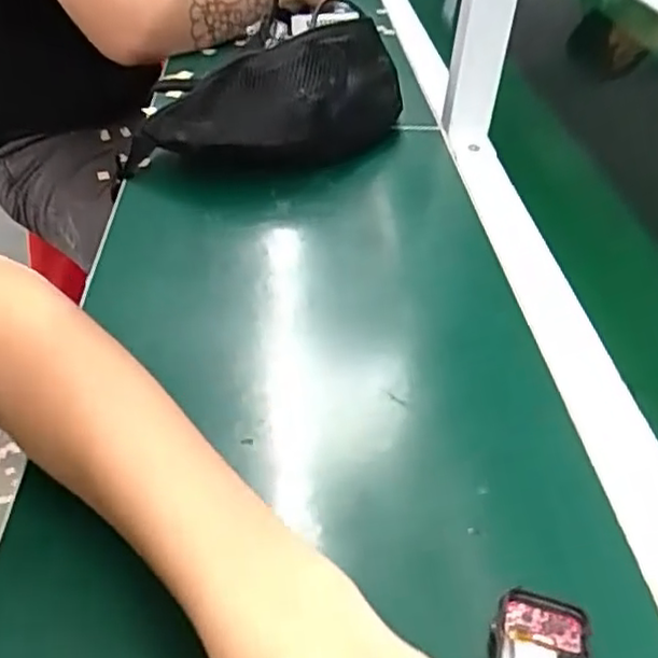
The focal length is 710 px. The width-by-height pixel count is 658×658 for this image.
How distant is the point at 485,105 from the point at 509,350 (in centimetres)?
22.3

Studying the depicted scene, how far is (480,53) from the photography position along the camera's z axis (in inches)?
24.35

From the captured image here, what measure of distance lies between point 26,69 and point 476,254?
0.769 metres

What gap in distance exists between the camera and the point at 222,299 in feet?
1.572

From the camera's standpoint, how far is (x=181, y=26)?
85.1cm

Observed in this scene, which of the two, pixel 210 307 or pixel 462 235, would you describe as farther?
pixel 462 235

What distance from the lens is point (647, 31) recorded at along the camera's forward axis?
6.238ft

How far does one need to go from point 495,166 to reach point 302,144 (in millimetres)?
196

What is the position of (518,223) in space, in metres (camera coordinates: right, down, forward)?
(0.199, -0.111, 0.761)

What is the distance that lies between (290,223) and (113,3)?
464mm

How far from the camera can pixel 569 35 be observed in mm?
2015

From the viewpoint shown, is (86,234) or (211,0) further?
(86,234)

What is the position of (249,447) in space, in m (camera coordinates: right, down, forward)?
(-0.043, 0.064, 0.383)

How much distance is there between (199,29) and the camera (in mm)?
888

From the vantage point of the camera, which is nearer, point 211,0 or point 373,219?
point 373,219

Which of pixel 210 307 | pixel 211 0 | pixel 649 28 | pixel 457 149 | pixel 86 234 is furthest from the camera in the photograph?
pixel 649 28

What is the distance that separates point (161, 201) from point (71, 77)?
48.5 centimetres

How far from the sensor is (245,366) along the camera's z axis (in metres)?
0.428

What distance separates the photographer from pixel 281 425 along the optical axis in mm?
660

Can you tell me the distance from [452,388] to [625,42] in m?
1.665

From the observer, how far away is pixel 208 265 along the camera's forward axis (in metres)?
0.521

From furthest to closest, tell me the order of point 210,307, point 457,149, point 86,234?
point 86,234 → point 457,149 → point 210,307

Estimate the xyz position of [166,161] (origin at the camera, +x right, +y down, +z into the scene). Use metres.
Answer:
(-0.144, -0.149, 0.622)
